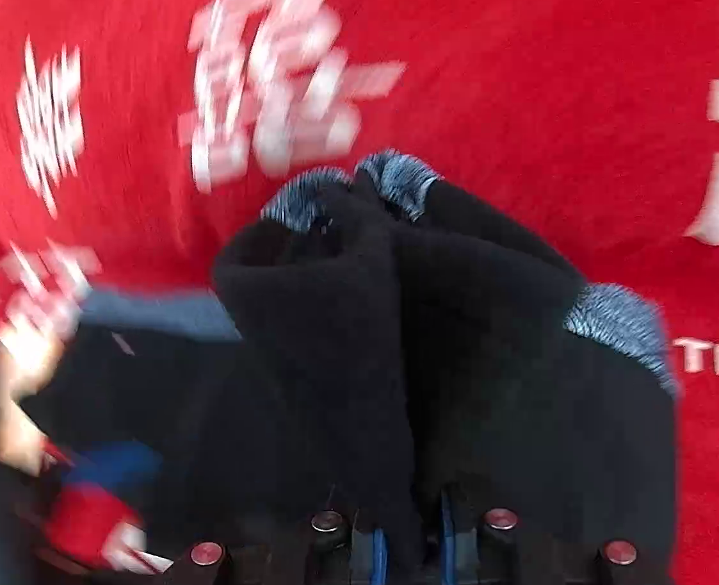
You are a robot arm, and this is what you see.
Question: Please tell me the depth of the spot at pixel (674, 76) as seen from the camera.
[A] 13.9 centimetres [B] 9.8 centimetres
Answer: [A]

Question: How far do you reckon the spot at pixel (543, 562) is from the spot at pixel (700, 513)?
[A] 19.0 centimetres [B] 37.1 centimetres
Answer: [A]

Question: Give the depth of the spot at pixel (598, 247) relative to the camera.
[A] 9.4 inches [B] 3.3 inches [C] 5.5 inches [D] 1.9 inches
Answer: [A]

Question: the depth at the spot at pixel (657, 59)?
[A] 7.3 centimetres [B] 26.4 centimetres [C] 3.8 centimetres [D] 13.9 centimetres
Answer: [D]

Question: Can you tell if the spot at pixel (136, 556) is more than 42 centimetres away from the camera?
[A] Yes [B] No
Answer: [B]

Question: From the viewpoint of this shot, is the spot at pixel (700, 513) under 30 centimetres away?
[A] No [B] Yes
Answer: [B]

